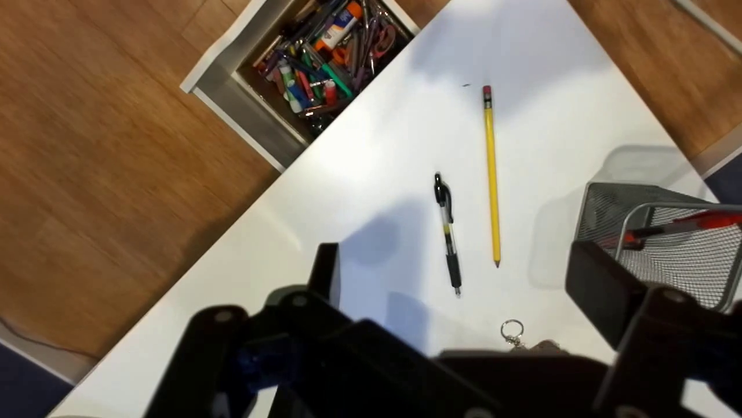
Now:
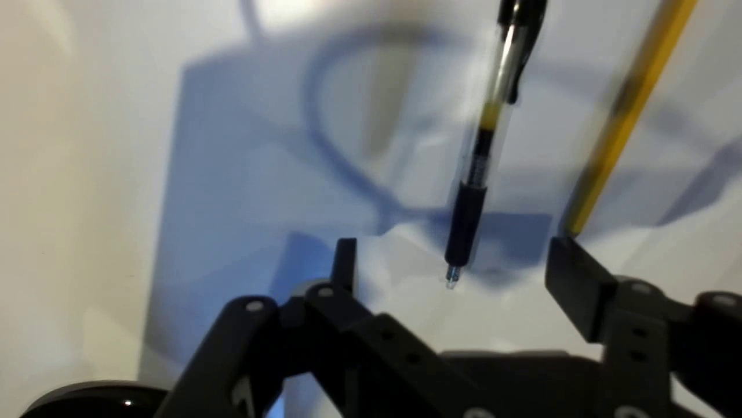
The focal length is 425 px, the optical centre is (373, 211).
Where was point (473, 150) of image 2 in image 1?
[445, 242]
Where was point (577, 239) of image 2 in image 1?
[500, 264]
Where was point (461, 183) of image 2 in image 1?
[446, 255]
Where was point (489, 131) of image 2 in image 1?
[448, 234]
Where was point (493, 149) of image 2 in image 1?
[452, 240]
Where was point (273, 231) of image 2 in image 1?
[381, 294]
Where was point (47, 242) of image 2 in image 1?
hidden
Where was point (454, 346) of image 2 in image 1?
[474, 326]
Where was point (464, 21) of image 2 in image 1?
[426, 204]
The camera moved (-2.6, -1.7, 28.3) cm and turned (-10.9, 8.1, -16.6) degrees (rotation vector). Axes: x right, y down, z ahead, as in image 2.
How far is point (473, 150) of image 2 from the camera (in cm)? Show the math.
Same point in image 1: (445, 242)
Lens distortion: small
With the camera's turn undone = (445, 242) rotated by (10.9, -8.1, 16.6) degrees = (385, 172)
Parallax in x = 385 - 473 = -88 px
Pixels from centre = 385 - 373 = 12 px
Depth = (focal length * move right - pixels from centre * move ahead) / parallax = (425 * (-2.6) - 12 * 28.3) / (-88) = (-1105 - 339.6) / (-88) = -1444.6 / (-88) = 16.4 cm
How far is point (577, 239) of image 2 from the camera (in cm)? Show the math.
Same point in image 1: (500, 264)
Lens distortion: small
With the camera's turn undone = (500, 264) rotated by (10.9, -8.1, 16.6) degrees = (428, 208)
Parallax in x = 428 - 577 = -149 px
Pixels from centre = 428 - 373 = 55 px
Depth = (focal length * move right - pixels from centre * move ahead) / parallax = (425 * (-2.6) - 55 * 28.3) / (-149) = (-1105 - 1556.5) / (-149) = -2661.5 / (-149) = 17.9 cm
